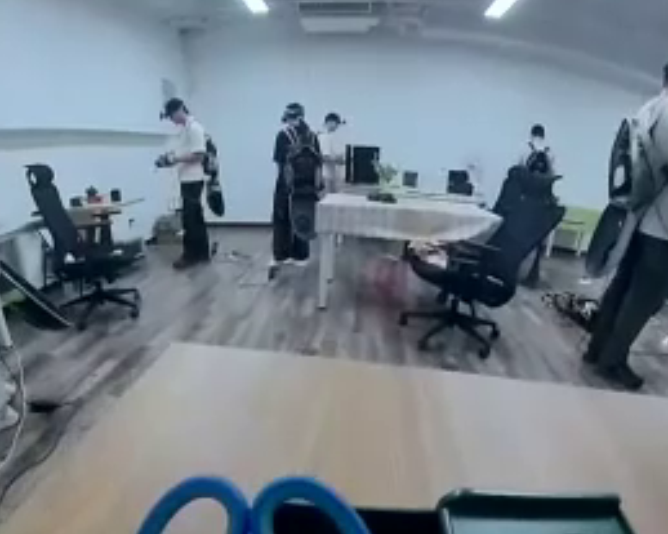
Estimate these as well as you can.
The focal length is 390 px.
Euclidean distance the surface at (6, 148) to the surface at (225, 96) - 335 cm.
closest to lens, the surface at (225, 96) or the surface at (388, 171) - The surface at (388, 171).
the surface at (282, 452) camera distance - 35 cm.
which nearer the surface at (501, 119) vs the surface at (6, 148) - The surface at (6, 148).
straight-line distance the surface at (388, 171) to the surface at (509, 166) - 315 cm.
